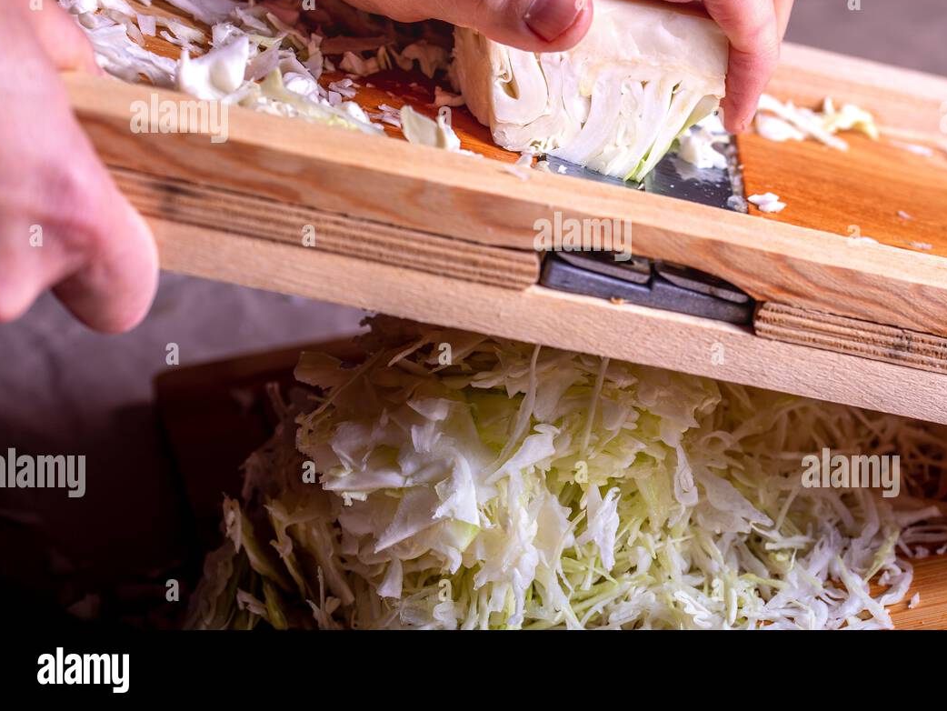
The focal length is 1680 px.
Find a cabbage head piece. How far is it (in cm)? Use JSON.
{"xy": [601, 86], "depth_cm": 53.0}
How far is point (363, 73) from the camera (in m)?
0.557
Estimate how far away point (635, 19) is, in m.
0.527
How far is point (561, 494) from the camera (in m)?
0.545
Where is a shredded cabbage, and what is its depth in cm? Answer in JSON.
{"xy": [567, 497], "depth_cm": 54.4}
